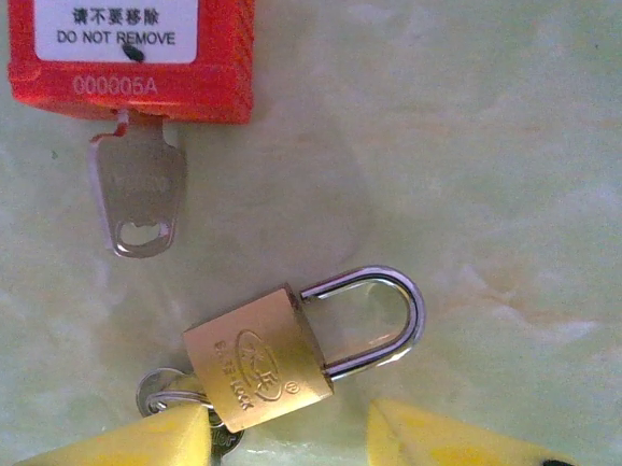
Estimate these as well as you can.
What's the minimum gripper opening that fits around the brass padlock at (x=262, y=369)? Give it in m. 0.02 meters.
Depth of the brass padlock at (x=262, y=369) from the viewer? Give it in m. 0.08 meters.
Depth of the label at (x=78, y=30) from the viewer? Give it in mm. 67 millimeters.
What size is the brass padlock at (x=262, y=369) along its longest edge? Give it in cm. 5 centimeters.
